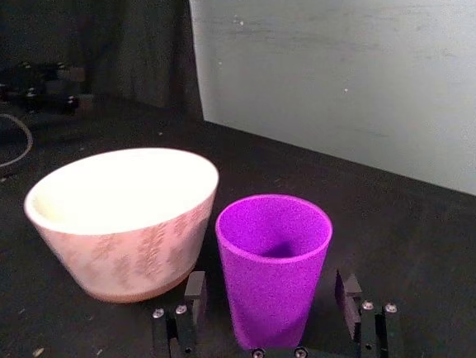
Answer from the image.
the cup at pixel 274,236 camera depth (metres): 0.221
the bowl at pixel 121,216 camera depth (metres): 0.297
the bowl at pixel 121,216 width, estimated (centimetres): 10.8
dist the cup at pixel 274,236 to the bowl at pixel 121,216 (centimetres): 15.4
